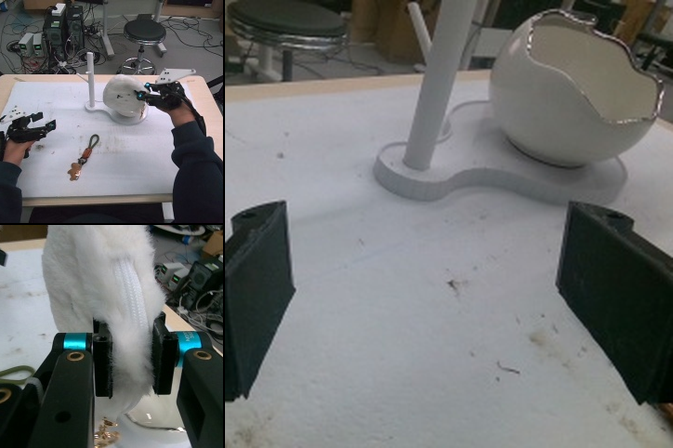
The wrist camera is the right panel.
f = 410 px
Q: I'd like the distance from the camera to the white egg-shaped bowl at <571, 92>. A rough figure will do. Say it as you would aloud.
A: twelve inches
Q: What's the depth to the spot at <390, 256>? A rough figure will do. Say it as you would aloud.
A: nine inches
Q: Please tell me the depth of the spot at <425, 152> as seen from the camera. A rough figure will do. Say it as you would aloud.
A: eleven inches
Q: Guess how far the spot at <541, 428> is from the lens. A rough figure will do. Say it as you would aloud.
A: seven inches
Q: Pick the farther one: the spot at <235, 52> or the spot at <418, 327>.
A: the spot at <235, 52>
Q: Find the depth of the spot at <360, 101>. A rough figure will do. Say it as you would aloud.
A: fifteen inches
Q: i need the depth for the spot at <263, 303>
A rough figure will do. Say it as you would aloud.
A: three inches
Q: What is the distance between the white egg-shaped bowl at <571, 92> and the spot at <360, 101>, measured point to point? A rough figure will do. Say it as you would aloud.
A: eight inches
